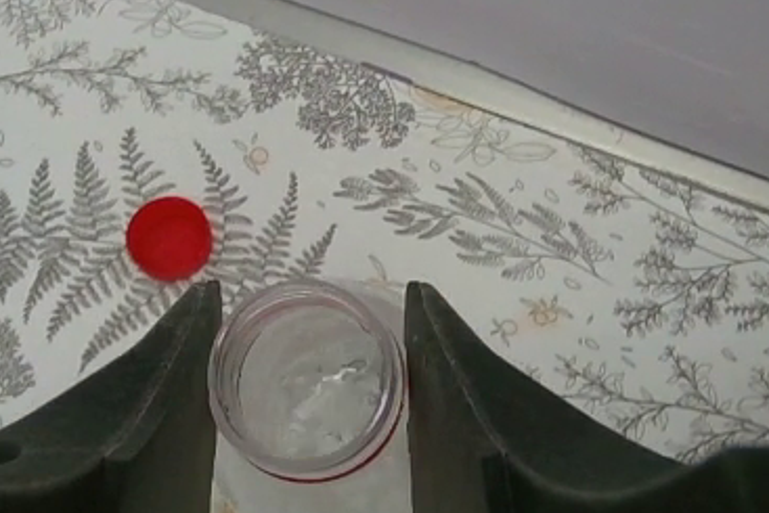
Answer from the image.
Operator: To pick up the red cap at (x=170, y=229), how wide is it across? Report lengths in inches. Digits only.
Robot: 1.3
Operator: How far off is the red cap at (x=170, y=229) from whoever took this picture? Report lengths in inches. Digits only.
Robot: 12.4
